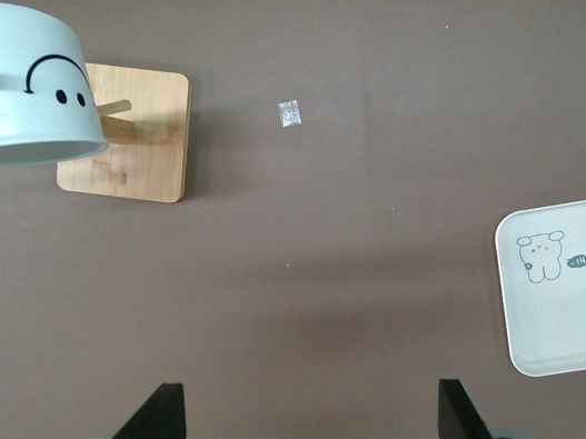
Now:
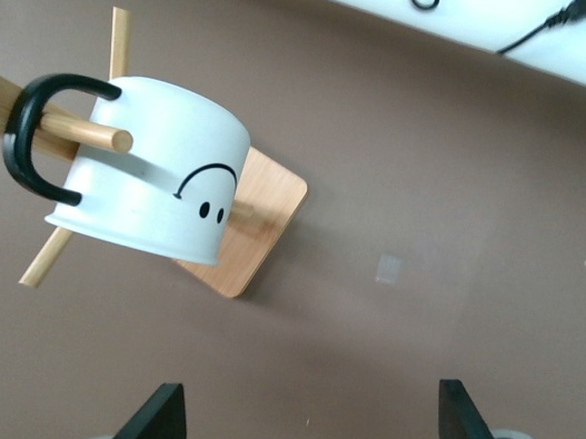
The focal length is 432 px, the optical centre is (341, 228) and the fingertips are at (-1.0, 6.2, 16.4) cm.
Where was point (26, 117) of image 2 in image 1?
out of view
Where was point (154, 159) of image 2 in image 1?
out of view
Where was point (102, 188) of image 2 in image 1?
out of view
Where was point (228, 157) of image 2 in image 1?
[55, 46]
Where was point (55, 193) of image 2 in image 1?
out of view
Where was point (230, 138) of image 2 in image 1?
[47, 29]
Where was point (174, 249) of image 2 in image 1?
[53, 134]
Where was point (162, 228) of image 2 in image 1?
[31, 120]
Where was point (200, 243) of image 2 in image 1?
[75, 125]
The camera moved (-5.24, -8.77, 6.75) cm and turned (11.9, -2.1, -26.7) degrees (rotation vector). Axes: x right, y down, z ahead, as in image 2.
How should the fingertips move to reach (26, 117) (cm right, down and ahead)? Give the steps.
Same point in image 1: out of view, so can't triangulate
Estimated depth ≈ 18.4 cm
Right of the camera ≈ -13.6 cm
Down from the camera ≈ -4.8 cm
Offset = (right, down, depth) - fingertips = (-13.6, -4.8, 18.4) - (-1.0, 6.2, 16.4) = (-12.6, -11.0, 2.0) cm
If I closed now, would that point be between the fingertips? no
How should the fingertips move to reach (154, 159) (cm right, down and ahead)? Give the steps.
Same point in image 1: out of view, so can't triangulate
Estimated depth ≈ 21.5 cm
Right of the camera = (x - centre x) × depth / focal length = (154 - 341) × 21.5 / 432 = -9.3 cm
Down from the camera = (y - centre y) × depth / focal length = (159 - 228) × 21.5 / 432 = -3.4 cm
Offset = (right, down, depth) - fingertips = (-9.3, -3.4, 21.5) - (-1.0, 6.2, 16.4) = (-8.3, -9.6, 5.1) cm
If I closed now, would that point be between the fingertips? no
